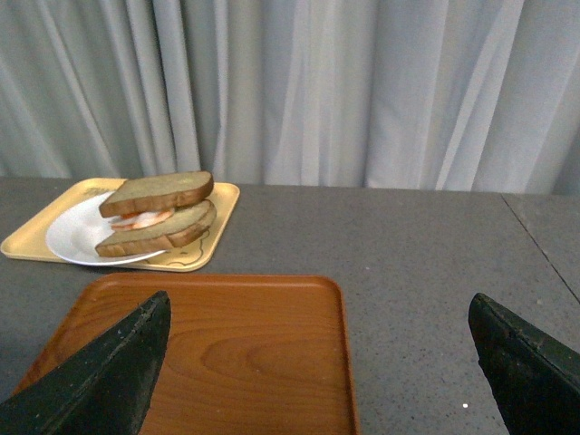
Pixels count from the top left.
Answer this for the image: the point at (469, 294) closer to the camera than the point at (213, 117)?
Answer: yes
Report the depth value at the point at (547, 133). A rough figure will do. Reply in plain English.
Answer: The point at (547, 133) lies at roughly 561 mm from the camera.
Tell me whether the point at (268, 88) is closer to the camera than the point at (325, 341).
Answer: no
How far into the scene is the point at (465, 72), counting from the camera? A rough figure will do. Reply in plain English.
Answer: Seen from the camera, the point at (465, 72) lies at a depth of 510 mm.
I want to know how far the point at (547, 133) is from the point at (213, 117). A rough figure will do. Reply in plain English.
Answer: The real-world distance between the point at (547, 133) and the point at (213, 117) is approximately 541 mm.
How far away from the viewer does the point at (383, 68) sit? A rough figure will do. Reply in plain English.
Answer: Measured from the camera, the point at (383, 68) is 536 mm away.
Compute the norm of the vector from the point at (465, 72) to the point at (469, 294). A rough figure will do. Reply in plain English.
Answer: distance from the point at (465, 72) to the point at (469, 294) is roughly 311 mm
